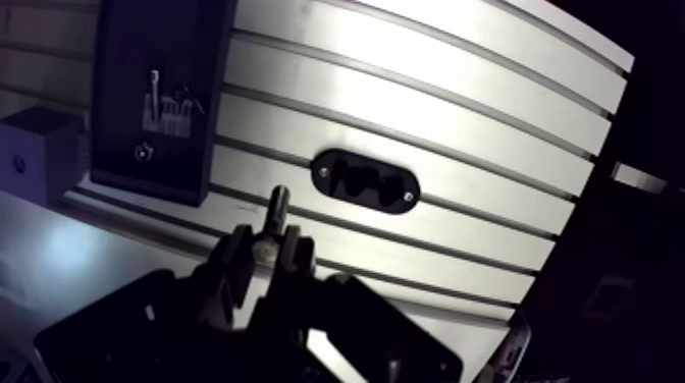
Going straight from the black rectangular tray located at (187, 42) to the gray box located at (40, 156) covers 174 mm.
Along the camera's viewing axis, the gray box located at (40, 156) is 281 mm out.
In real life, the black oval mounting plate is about 103 mm long.
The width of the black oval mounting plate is 44 mm.
